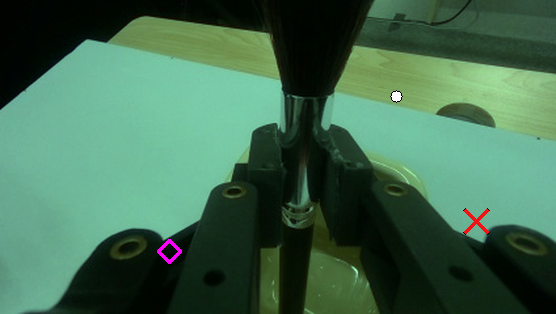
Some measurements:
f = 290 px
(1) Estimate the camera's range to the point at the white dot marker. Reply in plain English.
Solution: 30.0 centimeters from the camera.
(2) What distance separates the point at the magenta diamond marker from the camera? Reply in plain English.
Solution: About 6.7 centimeters.
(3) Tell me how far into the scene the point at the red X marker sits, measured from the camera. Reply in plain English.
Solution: It's about 19.7 centimeters away.
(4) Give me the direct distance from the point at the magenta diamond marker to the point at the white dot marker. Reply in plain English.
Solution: roughly 29.2 centimeters
